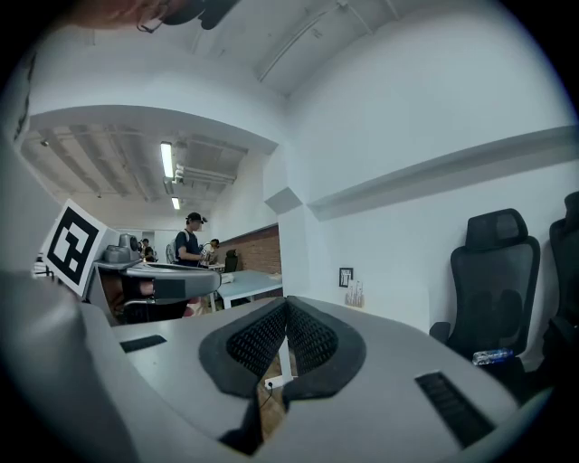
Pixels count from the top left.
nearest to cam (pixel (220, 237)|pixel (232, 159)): pixel (232, 159)
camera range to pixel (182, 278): 0.11m
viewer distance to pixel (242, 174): 2.54m
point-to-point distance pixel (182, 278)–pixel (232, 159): 3.22m
